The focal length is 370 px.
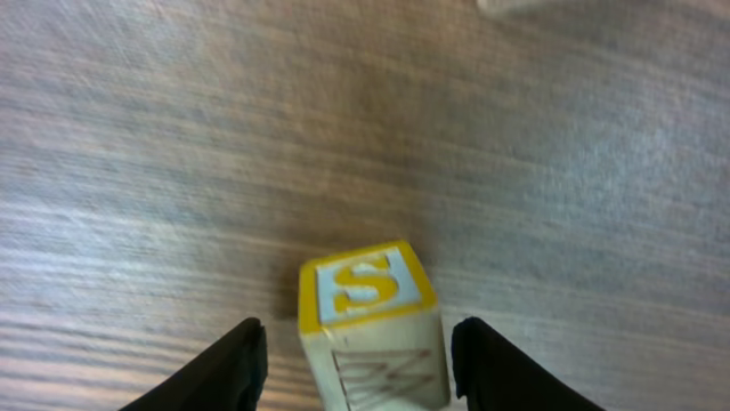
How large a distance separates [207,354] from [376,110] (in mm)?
64

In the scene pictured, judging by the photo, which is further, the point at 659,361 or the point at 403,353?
the point at 659,361

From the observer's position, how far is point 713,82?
0.096m

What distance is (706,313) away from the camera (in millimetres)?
126

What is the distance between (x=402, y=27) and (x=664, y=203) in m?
0.092

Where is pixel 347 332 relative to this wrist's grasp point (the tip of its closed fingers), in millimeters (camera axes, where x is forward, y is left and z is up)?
(-17, 3, 7)

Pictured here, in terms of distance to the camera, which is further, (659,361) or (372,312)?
(659,361)

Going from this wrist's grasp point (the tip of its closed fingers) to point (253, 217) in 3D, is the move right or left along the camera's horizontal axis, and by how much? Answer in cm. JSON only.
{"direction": "left", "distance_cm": 2.8}

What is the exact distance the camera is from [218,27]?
0.079m

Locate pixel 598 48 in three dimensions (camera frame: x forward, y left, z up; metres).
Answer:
(0.089, -0.057, 0.039)

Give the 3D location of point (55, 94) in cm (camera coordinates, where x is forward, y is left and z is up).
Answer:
(8.0, 6.8, 2.5)

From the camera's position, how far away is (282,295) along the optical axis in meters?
0.105

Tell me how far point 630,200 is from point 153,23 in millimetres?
130

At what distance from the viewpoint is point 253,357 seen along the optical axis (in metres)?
0.086

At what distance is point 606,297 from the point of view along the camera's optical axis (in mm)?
119

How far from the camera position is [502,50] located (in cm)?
8.7

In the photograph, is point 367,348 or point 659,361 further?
point 659,361

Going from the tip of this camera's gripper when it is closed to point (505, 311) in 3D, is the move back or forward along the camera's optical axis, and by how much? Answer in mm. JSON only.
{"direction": "forward", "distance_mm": 21}

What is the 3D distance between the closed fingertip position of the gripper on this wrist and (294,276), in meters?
0.025

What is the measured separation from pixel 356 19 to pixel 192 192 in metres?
0.056

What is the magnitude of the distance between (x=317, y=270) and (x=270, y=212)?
0.019m

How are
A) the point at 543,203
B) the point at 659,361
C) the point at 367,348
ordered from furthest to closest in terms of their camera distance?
the point at 659,361, the point at 543,203, the point at 367,348

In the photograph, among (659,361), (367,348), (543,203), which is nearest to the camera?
(367,348)

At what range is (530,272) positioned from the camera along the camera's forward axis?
112 mm

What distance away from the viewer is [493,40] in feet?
0.282

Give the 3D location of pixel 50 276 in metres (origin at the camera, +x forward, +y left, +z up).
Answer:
(0.095, 0.082, -0.018)

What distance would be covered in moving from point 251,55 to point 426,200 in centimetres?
5.5
